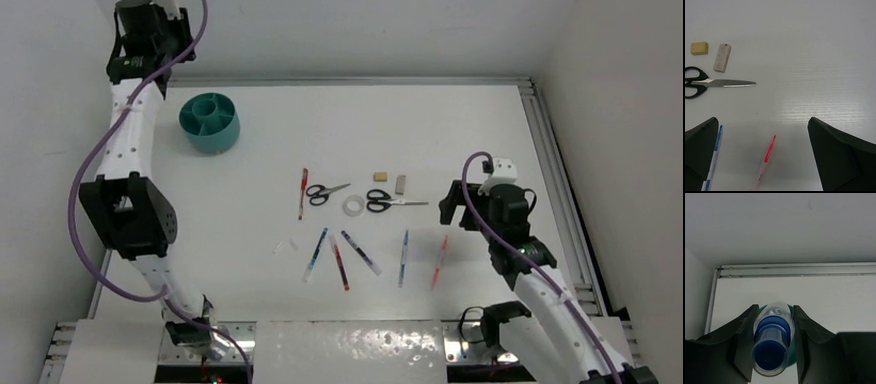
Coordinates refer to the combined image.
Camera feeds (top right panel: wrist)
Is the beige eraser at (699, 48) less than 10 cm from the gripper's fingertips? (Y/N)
N

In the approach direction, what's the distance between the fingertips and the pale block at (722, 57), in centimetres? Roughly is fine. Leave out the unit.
17

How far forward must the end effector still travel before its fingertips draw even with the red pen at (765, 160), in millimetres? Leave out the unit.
10

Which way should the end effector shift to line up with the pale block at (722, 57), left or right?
left

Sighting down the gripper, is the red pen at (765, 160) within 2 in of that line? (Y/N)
N

